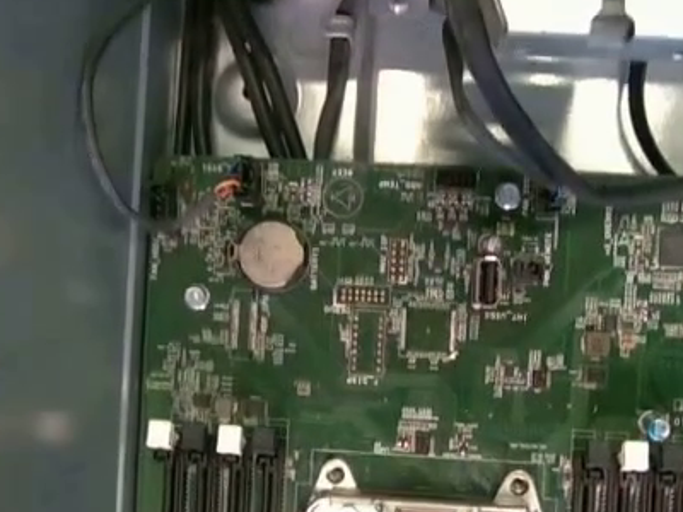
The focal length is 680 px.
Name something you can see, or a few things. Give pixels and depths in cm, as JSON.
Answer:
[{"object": "green circuit board", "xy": [405, 342], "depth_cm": 20.6}]

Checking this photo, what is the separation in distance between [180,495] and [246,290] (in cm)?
6.5

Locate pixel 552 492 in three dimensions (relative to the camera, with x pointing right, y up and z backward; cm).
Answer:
(6.4, -7.1, -19.7)

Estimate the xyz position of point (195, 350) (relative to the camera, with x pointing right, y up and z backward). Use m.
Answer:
(-0.045, -0.030, -0.213)

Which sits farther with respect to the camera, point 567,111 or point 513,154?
point 567,111

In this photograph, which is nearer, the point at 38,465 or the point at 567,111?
the point at 38,465

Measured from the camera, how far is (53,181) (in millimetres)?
165

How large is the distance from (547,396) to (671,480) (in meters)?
0.041

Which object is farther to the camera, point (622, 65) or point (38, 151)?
point (622, 65)

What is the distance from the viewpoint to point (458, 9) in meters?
0.141

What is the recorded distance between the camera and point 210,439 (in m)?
0.200

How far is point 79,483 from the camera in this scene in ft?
0.596

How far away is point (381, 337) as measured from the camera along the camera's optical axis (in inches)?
8.14

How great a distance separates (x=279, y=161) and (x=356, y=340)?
0.061m

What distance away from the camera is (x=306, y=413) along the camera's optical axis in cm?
20.8

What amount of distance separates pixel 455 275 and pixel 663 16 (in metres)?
0.099

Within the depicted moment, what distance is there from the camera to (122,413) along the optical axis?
20.6 cm

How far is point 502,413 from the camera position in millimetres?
201
